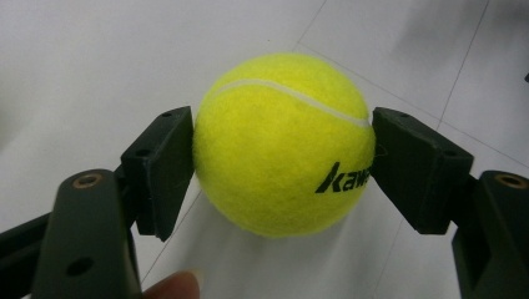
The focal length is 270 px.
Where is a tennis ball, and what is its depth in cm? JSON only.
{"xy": [283, 142], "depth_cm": 6.9}
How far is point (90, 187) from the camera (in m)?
0.07
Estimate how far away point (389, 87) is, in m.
0.16
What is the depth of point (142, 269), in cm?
11.6
